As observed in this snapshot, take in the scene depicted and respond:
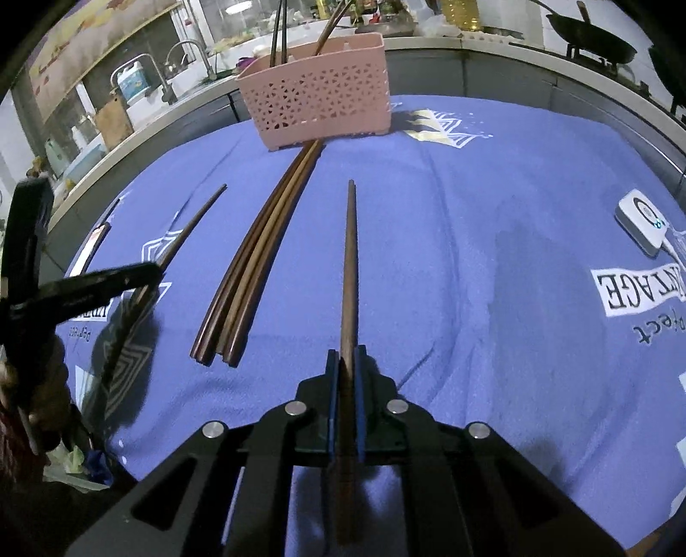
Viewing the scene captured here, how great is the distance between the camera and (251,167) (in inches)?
10.53

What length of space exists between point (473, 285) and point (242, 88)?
294mm

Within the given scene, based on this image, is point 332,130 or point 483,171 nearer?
point 483,171

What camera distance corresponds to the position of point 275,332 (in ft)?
0.48

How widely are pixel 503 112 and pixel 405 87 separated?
0.52 metres

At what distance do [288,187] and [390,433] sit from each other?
20.6 cm

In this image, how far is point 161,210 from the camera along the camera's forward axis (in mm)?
276

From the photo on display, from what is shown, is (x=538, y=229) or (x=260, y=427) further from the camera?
(x=538, y=229)

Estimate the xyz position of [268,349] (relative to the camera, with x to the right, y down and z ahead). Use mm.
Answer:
(-43, 31, 141)

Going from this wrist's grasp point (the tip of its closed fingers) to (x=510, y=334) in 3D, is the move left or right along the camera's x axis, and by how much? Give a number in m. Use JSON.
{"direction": "right", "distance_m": 0.083}

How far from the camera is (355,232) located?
6.76 inches

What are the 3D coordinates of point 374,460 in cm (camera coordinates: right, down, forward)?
(0.8, 4.6, 6.2)

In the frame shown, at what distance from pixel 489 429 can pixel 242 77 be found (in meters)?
0.36

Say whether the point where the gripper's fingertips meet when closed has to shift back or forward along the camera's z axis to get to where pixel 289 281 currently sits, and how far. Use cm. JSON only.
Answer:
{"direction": "forward", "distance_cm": 3.4}

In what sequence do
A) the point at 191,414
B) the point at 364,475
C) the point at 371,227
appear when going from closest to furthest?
the point at 364,475, the point at 191,414, the point at 371,227

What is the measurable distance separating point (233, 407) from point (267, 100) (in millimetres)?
290

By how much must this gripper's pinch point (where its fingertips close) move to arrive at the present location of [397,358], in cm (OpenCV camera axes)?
(2.4, -0.5, -0.6)

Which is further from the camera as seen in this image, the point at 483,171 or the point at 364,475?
the point at 483,171

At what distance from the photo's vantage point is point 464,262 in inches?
5.62

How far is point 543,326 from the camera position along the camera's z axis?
0.11 meters

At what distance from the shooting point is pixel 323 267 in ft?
0.53

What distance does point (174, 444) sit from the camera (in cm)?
11.7

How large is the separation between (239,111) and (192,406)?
777 millimetres

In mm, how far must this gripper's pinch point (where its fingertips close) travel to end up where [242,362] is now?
61

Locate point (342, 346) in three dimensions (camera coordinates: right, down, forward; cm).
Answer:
(-0.2, 2.6, 12.9)

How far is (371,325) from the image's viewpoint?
135 millimetres

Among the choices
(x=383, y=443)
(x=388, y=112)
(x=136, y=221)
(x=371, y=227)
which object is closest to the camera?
(x=383, y=443)
